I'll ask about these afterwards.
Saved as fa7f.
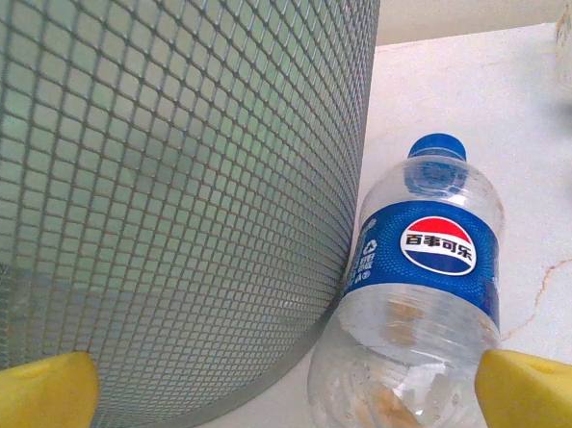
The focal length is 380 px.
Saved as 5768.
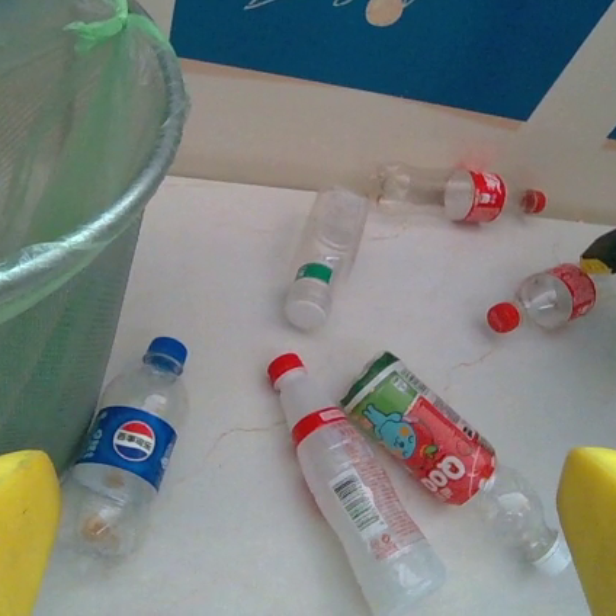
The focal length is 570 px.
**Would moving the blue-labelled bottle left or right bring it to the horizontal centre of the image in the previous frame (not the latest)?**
left

